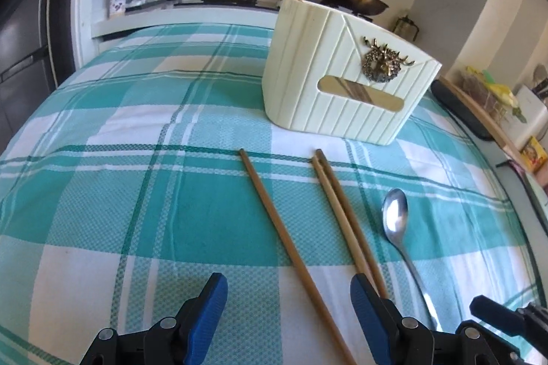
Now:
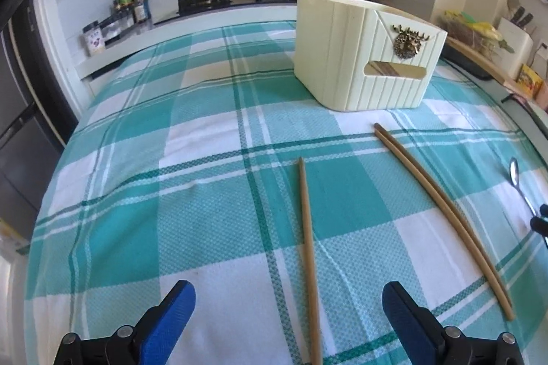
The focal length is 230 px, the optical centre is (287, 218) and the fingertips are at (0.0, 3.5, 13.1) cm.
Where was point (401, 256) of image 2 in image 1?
[268, 312]
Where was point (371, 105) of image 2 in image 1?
[323, 129]
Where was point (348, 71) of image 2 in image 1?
[298, 82]
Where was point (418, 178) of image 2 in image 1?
[341, 224]
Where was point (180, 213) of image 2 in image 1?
[79, 193]
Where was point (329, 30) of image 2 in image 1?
[288, 32]
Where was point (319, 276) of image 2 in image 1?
[159, 299]
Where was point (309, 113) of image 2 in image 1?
[247, 123]
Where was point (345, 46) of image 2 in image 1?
[299, 53]
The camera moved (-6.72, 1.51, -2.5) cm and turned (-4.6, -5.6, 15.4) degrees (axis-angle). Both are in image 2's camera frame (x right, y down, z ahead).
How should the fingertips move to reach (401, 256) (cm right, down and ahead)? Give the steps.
In image 1: (268, 312)
Lens distortion: too large to triangulate
Depth: about 14.9 cm
Right of the camera: about 8.2 cm
Down from the camera: about 2.7 cm
Offset = (right, down, depth) - fingertips = (8.2, 2.7, 14.9) - (0.0, 3.5, 13.1) = (8.2, -0.8, 1.8) cm
If I closed now, would that point be between the fingertips? no
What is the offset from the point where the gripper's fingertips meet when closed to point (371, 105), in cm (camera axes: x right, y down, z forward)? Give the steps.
In image 1: (323, 129)
Lens distortion: too large to triangulate
Depth: about 22.9 cm
Right of the camera: about 9.7 cm
Down from the camera: about -13.0 cm
Offset = (right, down, depth) - fingertips = (9.7, -13.0, 22.9) - (0.0, 3.5, 13.1) = (9.7, -16.5, 9.8) cm
If I closed now, would that point be between the fingertips? no
